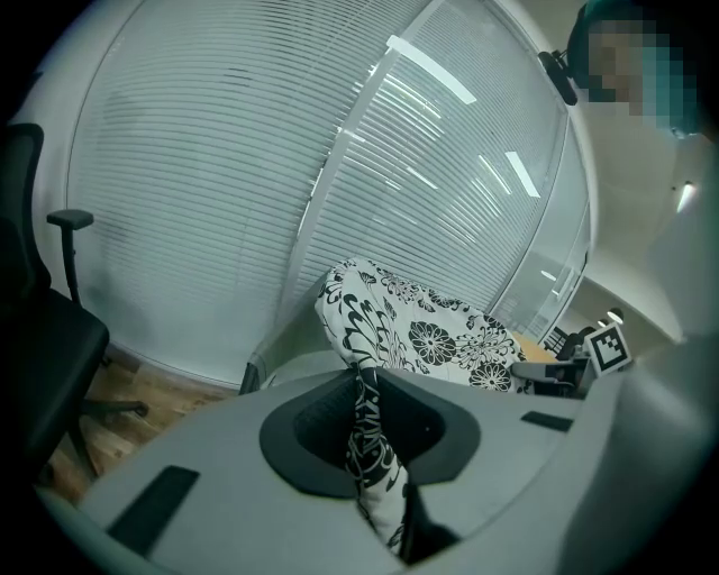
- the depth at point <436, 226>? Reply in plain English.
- From where the picture was taken, point <436, 226> is about 0.358 meters away.
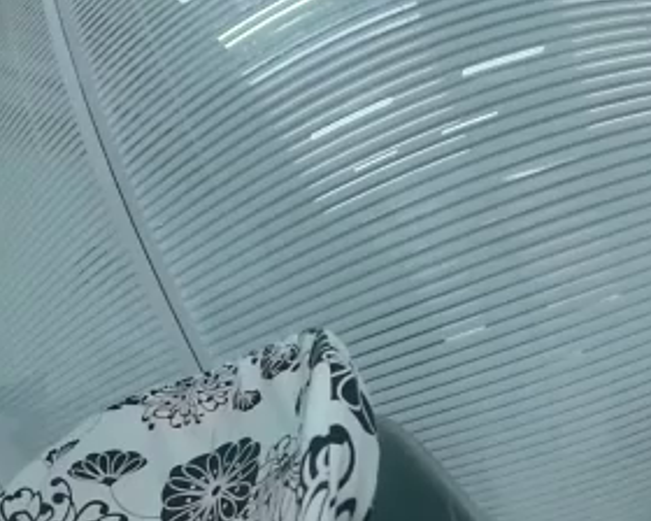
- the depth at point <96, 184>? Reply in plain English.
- From where the picture was taken, point <96, 184> is about 0.350 meters away.
